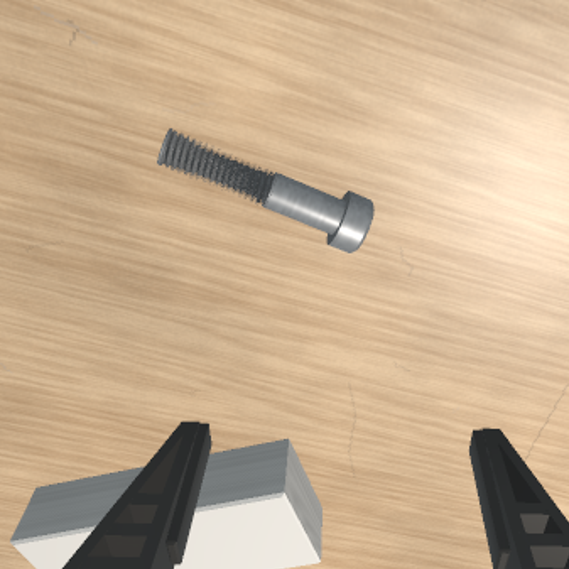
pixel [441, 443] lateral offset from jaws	30 mm to the right
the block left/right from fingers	31 mm to the left
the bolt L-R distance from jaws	13 mm to the left
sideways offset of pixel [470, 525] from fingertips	43 mm to the right
